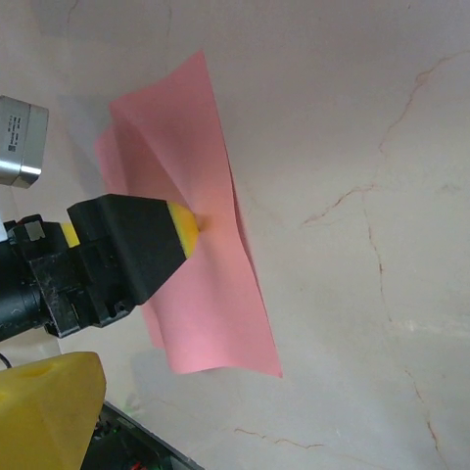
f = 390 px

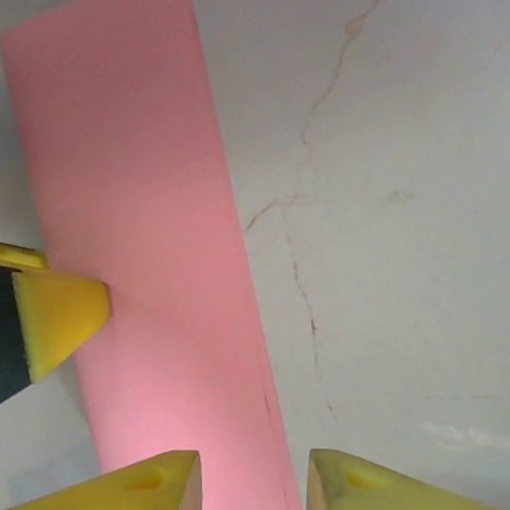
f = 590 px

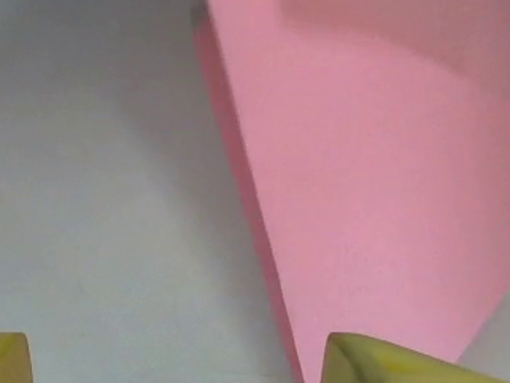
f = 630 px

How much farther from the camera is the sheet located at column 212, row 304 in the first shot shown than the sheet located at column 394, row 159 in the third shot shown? 3.8 inches
